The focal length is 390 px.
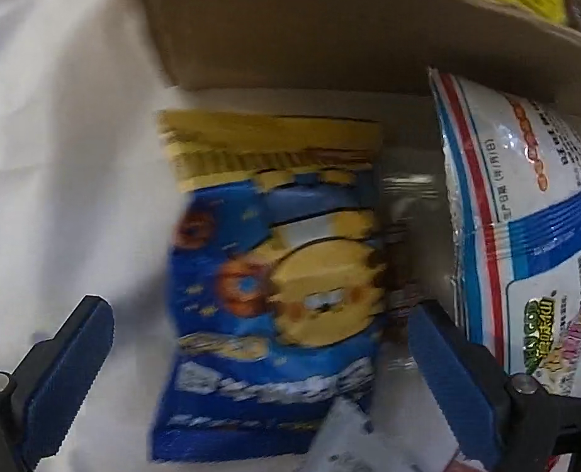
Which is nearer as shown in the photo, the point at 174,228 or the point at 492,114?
the point at 492,114

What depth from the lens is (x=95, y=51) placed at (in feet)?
0.392

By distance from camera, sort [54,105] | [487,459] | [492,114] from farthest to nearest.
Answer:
[54,105], [492,114], [487,459]

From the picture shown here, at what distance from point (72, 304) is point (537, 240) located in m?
0.143

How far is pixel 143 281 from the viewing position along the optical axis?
12.0 centimetres

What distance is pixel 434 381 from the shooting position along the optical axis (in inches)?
3.73

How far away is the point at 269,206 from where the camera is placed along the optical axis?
10.2 centimetres

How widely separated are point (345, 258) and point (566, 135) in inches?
3.15

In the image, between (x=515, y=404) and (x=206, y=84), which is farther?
(x=206, y=84)

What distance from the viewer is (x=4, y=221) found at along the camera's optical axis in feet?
0.360

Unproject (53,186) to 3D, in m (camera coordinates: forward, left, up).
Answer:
(0.114, 0.080, 0.015)

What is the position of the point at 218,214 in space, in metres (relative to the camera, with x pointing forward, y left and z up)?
(0.099, 0.018, 0.005)

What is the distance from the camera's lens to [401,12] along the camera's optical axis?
2.33 inches

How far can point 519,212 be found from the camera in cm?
9.0

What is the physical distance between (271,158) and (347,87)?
0.149 ft

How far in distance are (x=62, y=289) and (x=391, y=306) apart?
11.3 cm

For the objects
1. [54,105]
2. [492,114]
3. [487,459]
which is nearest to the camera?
[487,459]

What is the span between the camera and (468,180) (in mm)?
89

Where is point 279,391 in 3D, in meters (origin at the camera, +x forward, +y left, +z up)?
(0.107, 0.002, -0.046)

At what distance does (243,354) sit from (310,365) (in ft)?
0.065

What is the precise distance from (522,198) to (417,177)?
0.181ft

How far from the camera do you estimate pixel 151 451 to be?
0.329ft
